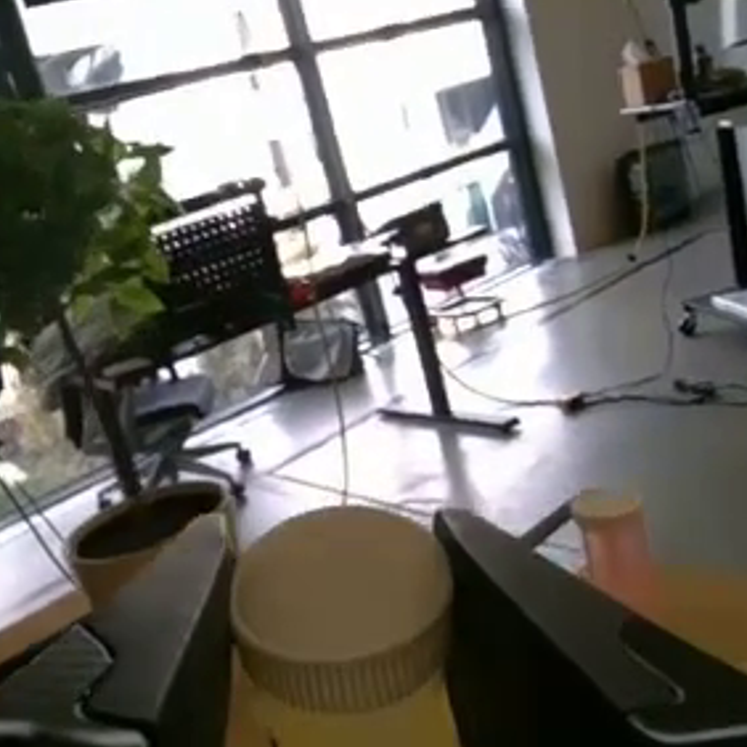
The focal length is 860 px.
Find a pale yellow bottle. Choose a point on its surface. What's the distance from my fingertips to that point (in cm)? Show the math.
Where the fingertips would meet: at (341, 547), depth: about 10.9 cm
Pale yellow bottle: at (343, 581), depth: about 9.6 cm
Forward = object depth - fingertip depth = 9.6 - 10.9 = -1.3 cm
Right of the fingertips: about -0.1 cm
Down from the fingertips: about 0.2 cm
Total distance = sqrt(forward^2 + right^2 + down^2) = sqrt((-1.3)^2 + (-0.1)^2 + 0.2^2) = 1.3 cm
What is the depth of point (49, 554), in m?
3.493
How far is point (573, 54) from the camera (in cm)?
499.1
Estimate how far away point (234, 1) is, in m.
4.258
